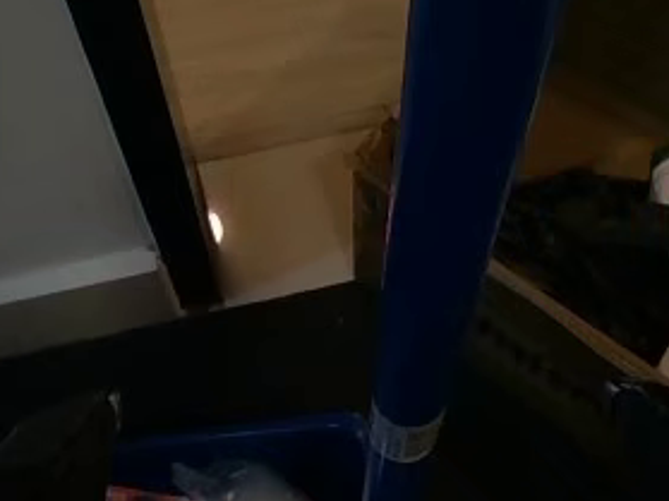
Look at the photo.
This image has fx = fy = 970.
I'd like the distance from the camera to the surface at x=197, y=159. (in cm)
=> Around 79.5cm.
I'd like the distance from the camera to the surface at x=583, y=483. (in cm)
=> Around 65.9cm.
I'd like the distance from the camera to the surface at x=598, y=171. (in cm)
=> Around 76.3cm.
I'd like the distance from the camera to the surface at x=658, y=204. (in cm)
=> Around 67.7cm.
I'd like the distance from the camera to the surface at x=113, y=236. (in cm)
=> Around 63.3cm.
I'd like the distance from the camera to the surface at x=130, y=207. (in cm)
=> Around 61.0cm.
